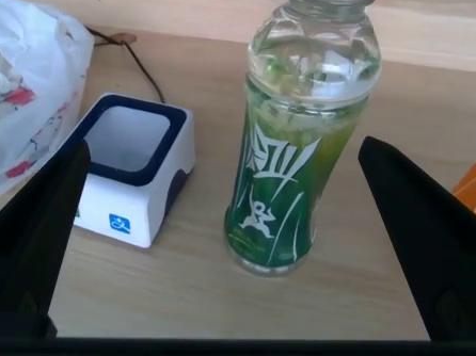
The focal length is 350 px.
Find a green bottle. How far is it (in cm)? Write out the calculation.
Pixel: (299, 155)
Opposite edges: (245, 113), (354, 127)
Size in pixels = sqrt((354 - 245)^2 + (127 - 113)^2) = 110 px
Physical size: about 5.7 cm
Depth = focal length * physical size / size in pixels = 350 * 5.7 / 110 = 18.1 cm
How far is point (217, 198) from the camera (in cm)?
33.3
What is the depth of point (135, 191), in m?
0.26
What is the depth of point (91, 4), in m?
0.60
